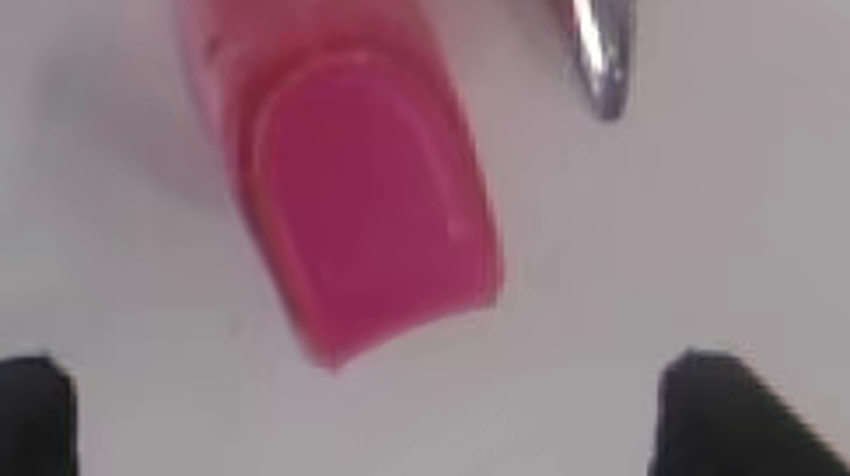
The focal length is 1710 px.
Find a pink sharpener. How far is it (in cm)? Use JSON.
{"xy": [316, 61], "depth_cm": 12.7}
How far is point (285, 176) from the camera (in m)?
0.129
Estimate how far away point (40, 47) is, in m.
0.157
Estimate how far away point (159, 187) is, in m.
0.165
